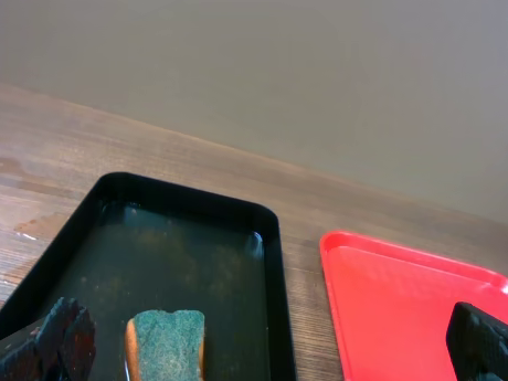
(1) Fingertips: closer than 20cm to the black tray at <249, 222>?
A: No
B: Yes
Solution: A: No
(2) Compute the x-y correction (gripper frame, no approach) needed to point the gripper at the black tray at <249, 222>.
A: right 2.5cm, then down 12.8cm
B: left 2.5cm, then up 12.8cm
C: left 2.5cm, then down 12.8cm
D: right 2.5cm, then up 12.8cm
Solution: C: left 2.5cm, then down 12.8cm
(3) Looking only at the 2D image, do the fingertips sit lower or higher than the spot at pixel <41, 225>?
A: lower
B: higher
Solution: A: lower
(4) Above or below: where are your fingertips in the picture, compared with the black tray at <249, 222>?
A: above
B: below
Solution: B: below
